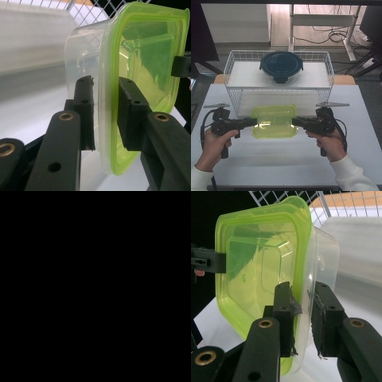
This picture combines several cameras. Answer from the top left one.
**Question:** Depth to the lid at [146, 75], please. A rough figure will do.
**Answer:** ~19 cm.

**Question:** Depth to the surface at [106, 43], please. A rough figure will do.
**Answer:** ~10 cm.

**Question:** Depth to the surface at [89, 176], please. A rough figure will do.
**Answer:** ~27 cm.

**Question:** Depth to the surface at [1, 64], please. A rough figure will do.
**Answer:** ~26 cm.

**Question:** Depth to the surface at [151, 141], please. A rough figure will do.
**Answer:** ~7 cm.

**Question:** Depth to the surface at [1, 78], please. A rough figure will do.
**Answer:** ~26 cm.

